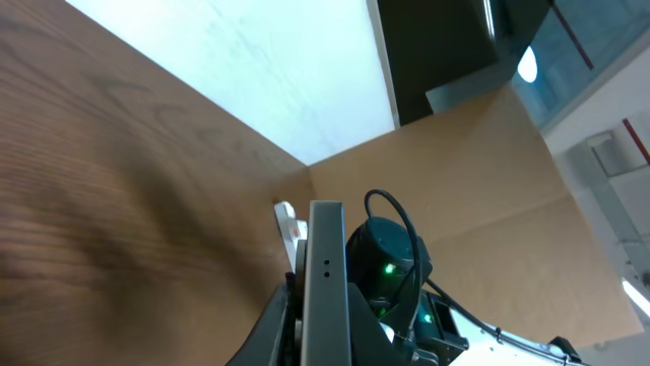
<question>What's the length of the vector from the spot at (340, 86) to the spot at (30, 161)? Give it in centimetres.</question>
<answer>65.1 centimetres</answer>
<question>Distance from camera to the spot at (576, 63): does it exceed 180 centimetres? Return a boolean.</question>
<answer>true</answer>
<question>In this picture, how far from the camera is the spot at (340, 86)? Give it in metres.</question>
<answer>0.827 metres</answer>
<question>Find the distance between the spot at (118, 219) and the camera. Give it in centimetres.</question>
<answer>35.9 centimetres</answer>
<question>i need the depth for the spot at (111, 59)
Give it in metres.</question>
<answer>0.443 metres</answer>
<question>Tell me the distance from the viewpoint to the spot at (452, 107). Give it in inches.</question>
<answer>45.1 inches</answer>
